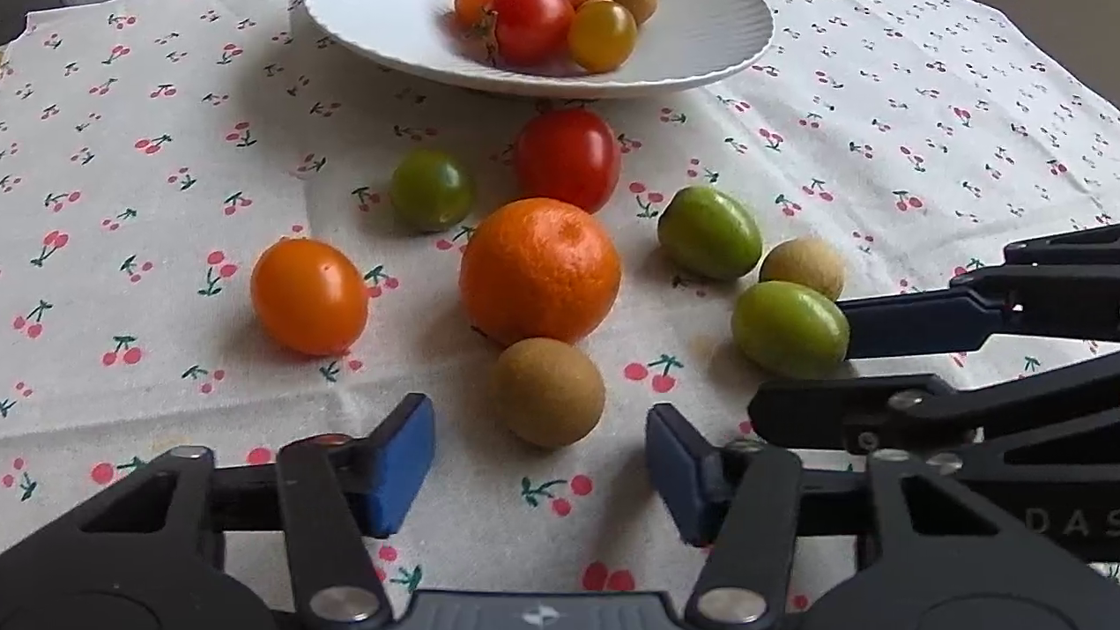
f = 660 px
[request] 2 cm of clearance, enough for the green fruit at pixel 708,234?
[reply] no
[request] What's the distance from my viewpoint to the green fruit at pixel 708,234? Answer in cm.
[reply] approx. 19.7 cm
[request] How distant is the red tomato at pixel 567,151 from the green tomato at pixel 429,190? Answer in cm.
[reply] approx. 4.6 cm
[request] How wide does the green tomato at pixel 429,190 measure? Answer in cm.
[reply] approx. 2.7 cm
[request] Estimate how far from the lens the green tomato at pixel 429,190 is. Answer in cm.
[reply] approx. 20.2 cm
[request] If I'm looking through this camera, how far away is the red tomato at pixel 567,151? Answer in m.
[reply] approx. 0.209 m
